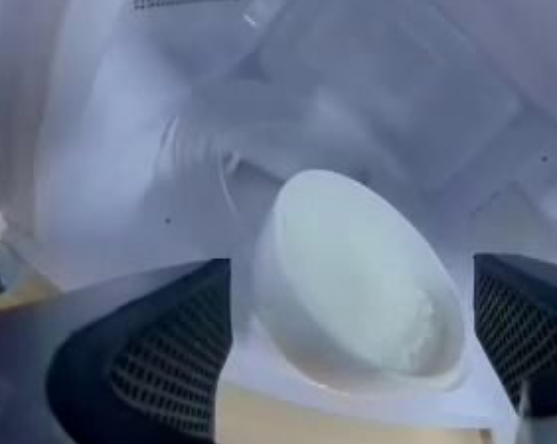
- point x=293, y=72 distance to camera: 10.8 inches
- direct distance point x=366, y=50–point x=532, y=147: 7.9 inches
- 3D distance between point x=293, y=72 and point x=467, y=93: 7.5 inches
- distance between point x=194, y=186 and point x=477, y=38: 10.6 inches
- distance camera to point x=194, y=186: 6.7 inches
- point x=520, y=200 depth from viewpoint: 8.8 inches
